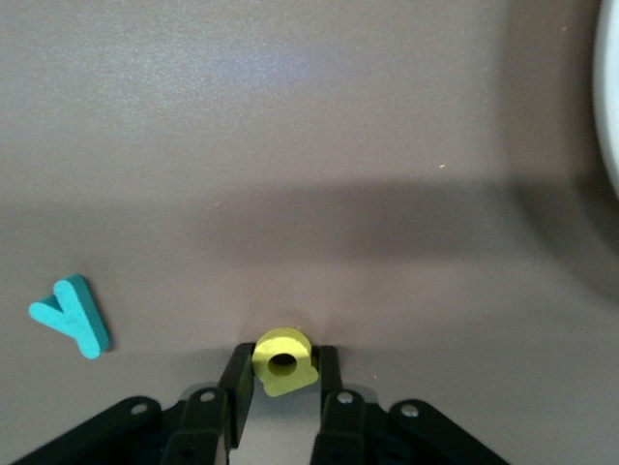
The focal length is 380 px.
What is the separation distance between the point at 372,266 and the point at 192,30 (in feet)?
0.352

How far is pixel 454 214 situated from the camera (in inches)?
5.50

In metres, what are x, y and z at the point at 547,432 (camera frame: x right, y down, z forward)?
(0.102, 0.086, 0.160)

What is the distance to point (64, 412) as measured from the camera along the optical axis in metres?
0.170

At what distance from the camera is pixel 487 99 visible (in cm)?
12.9

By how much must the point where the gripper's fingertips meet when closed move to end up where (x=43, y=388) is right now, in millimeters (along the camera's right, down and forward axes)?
(-111, 10, 4)

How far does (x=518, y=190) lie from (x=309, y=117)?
3.18 inches

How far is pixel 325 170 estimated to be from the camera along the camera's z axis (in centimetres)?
13.8

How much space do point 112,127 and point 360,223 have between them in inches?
3.90

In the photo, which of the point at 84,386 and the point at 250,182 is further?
the point at 84,386

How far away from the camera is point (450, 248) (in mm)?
143

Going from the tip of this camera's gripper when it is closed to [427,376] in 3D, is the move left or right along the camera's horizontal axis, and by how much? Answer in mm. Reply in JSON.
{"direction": "right", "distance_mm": 60}

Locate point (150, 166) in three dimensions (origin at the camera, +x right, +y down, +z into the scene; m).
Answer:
(-0.061, -0.026, 0.141)

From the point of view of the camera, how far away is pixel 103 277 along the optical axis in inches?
6.02

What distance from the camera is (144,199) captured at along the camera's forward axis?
0.472ft

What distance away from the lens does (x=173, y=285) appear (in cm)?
15.2

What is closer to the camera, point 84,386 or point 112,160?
point 112,160

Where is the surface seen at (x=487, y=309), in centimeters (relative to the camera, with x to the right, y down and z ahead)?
(7.0, 3.0, 14.8)

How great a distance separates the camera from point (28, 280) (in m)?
0.155

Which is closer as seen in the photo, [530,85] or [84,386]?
[530,85]

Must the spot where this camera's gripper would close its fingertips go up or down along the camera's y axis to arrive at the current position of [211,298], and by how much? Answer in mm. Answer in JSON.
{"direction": "up", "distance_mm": 33}

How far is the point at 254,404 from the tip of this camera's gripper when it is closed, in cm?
2.1

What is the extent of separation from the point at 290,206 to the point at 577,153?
10.4 centimetres

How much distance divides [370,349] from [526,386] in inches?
2.66

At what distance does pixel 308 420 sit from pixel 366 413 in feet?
0.202
